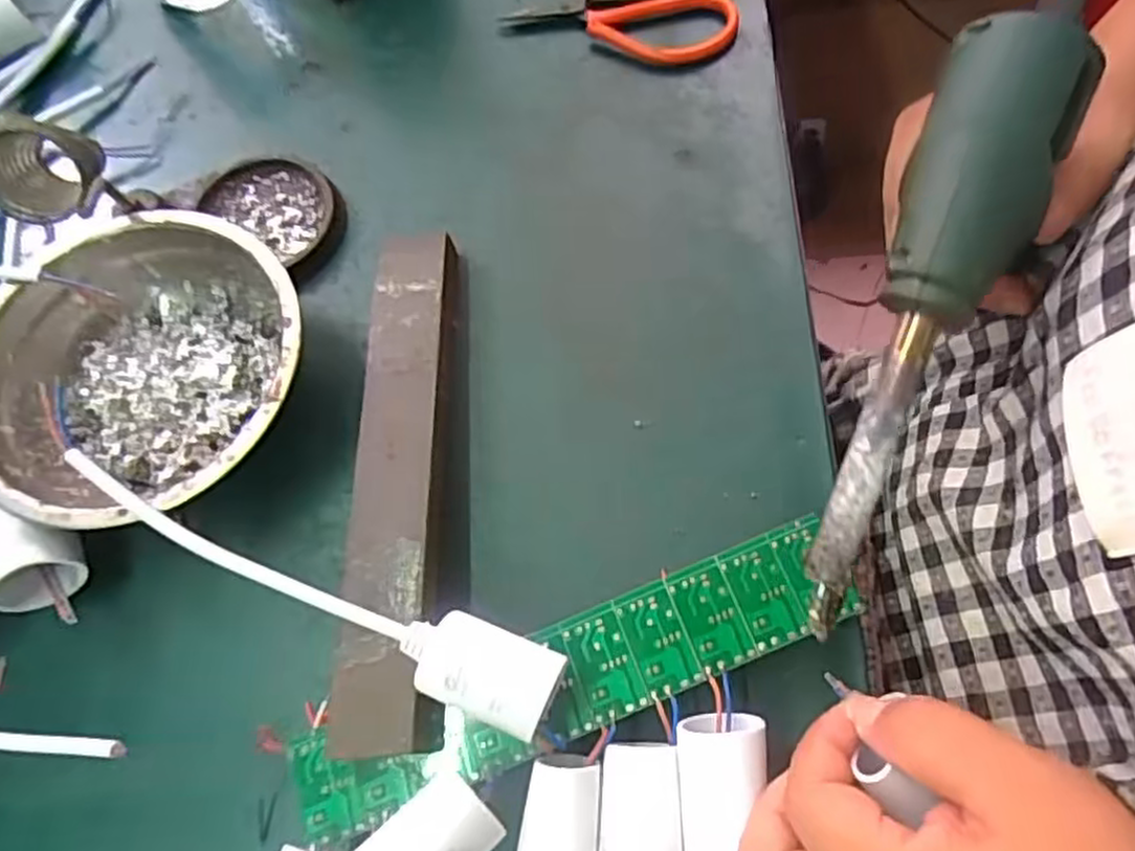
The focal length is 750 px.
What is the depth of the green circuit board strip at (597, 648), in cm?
26.4
